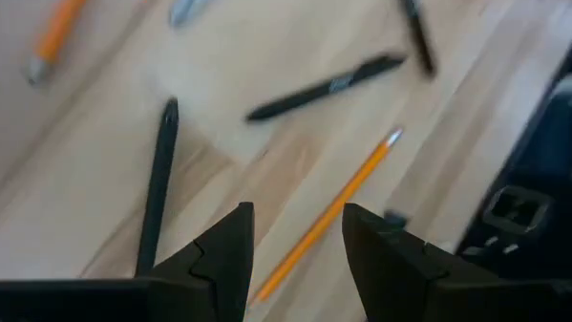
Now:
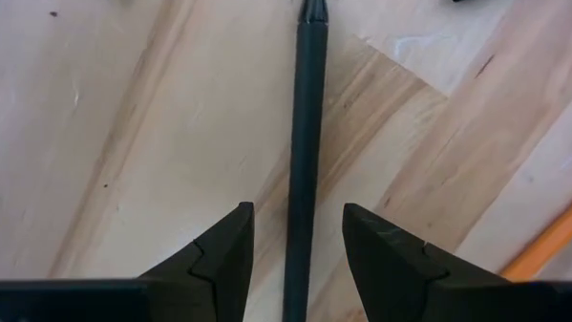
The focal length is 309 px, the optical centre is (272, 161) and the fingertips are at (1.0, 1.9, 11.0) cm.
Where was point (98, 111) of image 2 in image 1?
[0, 156]
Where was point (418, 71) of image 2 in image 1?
[228, 153]
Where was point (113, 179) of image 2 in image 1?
[0, 208]
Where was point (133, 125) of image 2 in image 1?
[28, 170]
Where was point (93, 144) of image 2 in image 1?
out of view
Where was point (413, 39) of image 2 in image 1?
[226, 136]
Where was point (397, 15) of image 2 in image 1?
[219, 123]
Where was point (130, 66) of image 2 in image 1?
[36, 129]
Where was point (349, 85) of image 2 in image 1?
[189, 157]
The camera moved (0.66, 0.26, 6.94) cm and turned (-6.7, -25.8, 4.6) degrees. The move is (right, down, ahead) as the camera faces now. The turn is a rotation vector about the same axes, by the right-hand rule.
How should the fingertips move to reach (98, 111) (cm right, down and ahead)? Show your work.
Match in image 1: (0, 156)
Lens distortion: small
Without the rotation = (0, 156) rotated by (6.7, 25.8, -4.6) degrees = (184, 137)
Shift in x = 184 - 98 = 86 px
Pixels from centre = 184 - 272 = -88 px
Depth = (focal length * move right - pixels from centre * move ahead) / shift = (309 * 0.66 - (-88) * 6.94) / 86 = (203.94 - (-610.72)) / 86 = 814.66 / 86 = 9.5 cm
Right of the camera = (x - centre x) * depth / focal length = (98 - 272) * 9.5 / 309 = -5.3 cm
Down from the camera = (y - centre y) * depth / focal length = (111 - 161) * 9.5 / 309 = -1.5 cm
Offset = (right, down, depth) - fingertips = (-5.3, -1.5, 9.5) - (1.0, 1.9, 11.0) = (-6.3, -3.4, -1.5) cm
Would the fingertips close on that exact spot? no
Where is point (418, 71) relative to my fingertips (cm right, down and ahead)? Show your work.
Match in image 1: (228, 153)
Lens distortion: small
Without the rotation = (228, 153) rotated by (6.7, 25.8, -4.6) degrees = (369, 113)
Shift in x = 369 - 418 = -49 px
Pixels from centre = 369 - 272 = 97 px
Depth = (focal length * move right - pixels from centre * move ahead) / shift = (309 * 0.66 - 97 * 6.94) / (-49) = (203.94 - 673.18) / (-49) = -469.24 / (-49) = 9.6 cm
Right of the camera = (x - centre x) * depth / focal length = (418 - 272) * 9.6 / 309 = 4.5 cm
Down from the camera = (y - centre y) * depth / focal length = (71 - 161) * 9.6 / 309 = -2.8 cm
Offset = (right, down, depth) - fingertips = (4.5, -2.8, 9.6) - (1.0, 1.9, 11.0) = (3.5, -4.7, -1.4) cm
Would the fingertips close on that exact spot? no
